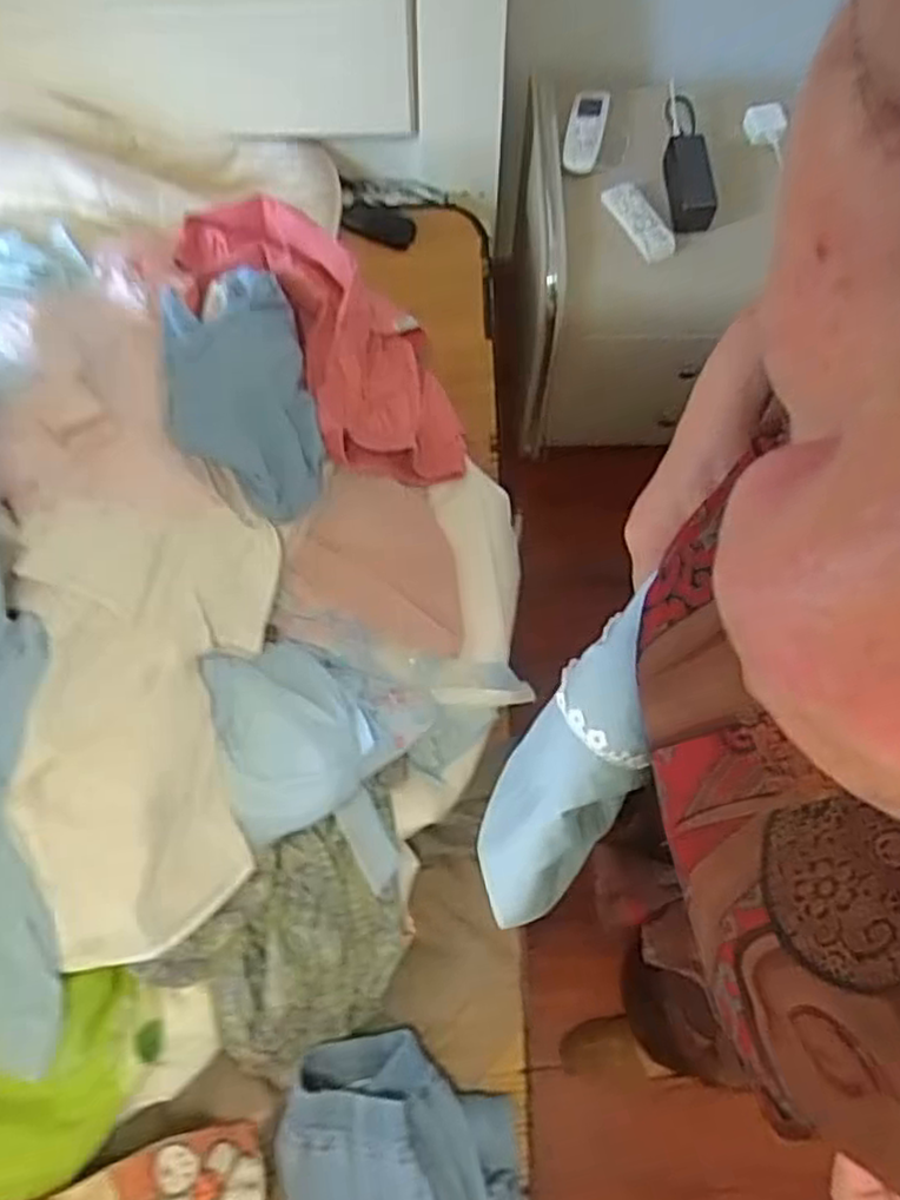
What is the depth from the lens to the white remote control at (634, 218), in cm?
117.5
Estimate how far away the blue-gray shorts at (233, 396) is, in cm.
95.0
